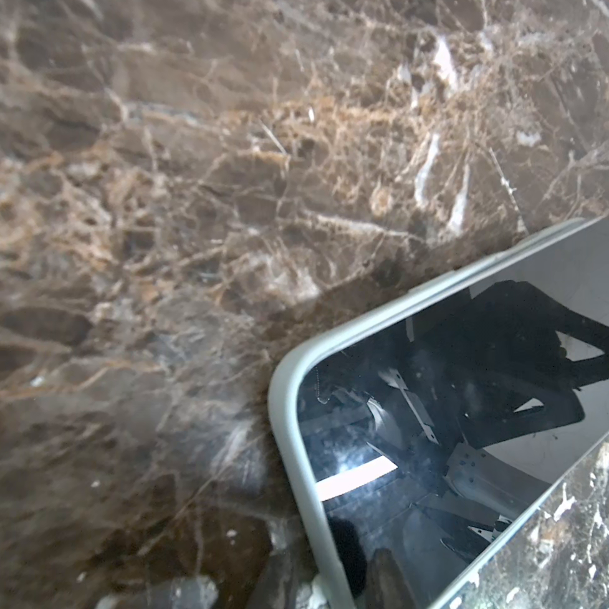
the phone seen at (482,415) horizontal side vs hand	right
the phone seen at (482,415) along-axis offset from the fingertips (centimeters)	3
